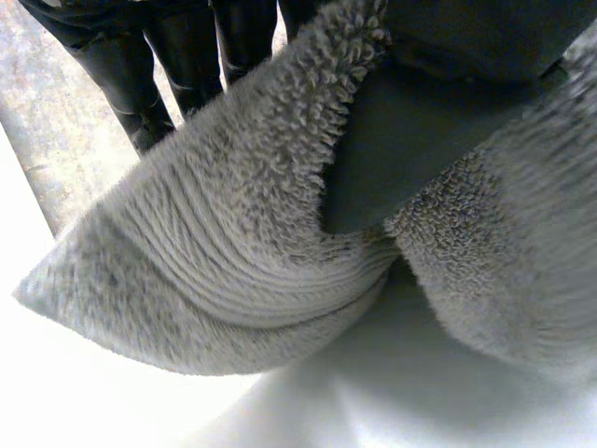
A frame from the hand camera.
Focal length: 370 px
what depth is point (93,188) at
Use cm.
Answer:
The camera sees point (93,188) at a depth of 70.1 centimetres.
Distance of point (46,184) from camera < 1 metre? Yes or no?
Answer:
Yes.
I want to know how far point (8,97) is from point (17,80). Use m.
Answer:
A string stretched from point (8,97) to point (17,80) would measure 0.033 metres.
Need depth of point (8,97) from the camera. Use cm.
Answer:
Measured from the camera, point (8,97) is 62.6 centimetres away.
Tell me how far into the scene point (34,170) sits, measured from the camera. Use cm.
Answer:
In camera coordinates, point (34,170) has a depth of 66.6 centimetres.
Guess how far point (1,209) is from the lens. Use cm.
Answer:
In this image, the depth of point (1,209) is roughly 57.4 centimetres.
